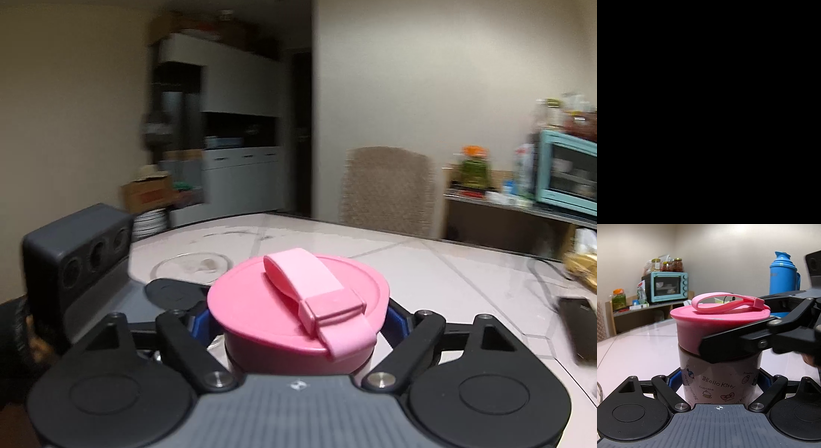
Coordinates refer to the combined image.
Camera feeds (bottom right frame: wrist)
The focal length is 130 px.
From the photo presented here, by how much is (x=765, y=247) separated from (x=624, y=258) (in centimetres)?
128.1

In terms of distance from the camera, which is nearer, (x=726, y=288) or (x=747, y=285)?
(x=747, y=285)

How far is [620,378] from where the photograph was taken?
21.1 centimetres

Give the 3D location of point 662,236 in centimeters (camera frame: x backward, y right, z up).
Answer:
(-112.0, -58.1, 116.7)

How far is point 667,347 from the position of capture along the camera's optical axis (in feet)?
1.167

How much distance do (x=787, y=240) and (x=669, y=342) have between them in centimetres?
105.1

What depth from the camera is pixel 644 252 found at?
103.4 centimetres

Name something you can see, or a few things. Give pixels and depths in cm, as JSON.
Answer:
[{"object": "teal toaster oven", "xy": [667, 286], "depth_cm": 114.9}, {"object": "bottle", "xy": [721, 379], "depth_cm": 8.6}, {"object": "desk", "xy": [633, 348], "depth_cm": 34.8}, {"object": "blue thermos", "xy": [782, 274], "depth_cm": 38.9}]

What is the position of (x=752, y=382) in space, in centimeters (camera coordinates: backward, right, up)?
(-9.6, 3.5, -3.9)

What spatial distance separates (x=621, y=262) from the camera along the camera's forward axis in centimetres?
87.9

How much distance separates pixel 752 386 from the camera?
0.098 meters

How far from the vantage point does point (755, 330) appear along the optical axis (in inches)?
2.90

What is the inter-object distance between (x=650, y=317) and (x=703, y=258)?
2.590 ft

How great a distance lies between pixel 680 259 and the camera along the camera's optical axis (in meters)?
1.145

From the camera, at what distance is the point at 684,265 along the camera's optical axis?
126.3 centimetres

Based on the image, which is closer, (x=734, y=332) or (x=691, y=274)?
(x=734, y=332)

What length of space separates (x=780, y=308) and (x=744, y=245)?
1031 millimetres

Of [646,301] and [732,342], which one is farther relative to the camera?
[646,301]
